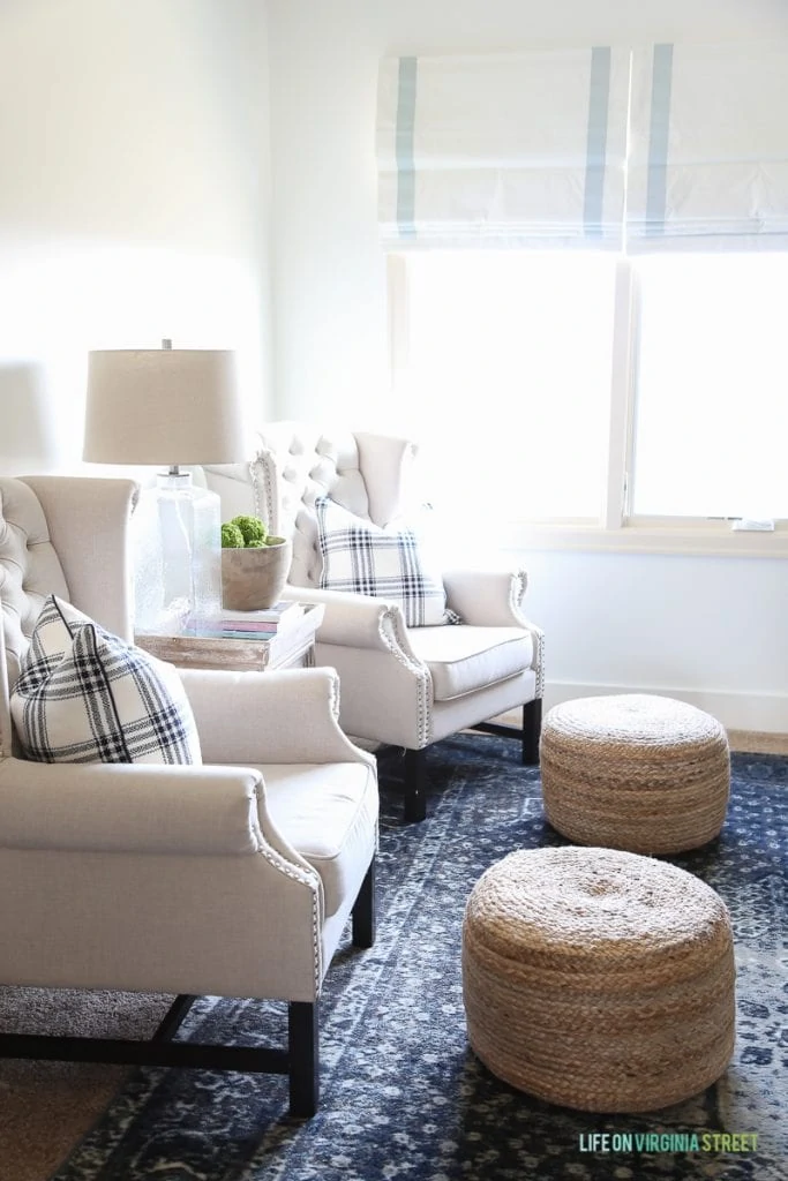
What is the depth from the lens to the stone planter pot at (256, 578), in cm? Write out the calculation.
Edge pixels: (268, 537), (268, 609)
Actual size parallel to the image plane ~ 18.1 cm
Size in pixels = 609 - 537 = 72 px
Focal length ~ 1270 px
Depth = focal length * actual size / size in pixels = 1270 * 18.1 / 72 = 319.3 cm
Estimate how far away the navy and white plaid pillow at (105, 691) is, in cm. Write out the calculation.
Edge pixels: (9, 706), (191, 707)
Actual size parallel to the image plane ~ 30.6 cm
Size in pixels = sqrt((191 - 9)**2 + (707 - 706)**2) = 182 px
Depth = focal length * actual size / size in pixels = 1270 * 30.6 / 182 = 213.5 cm
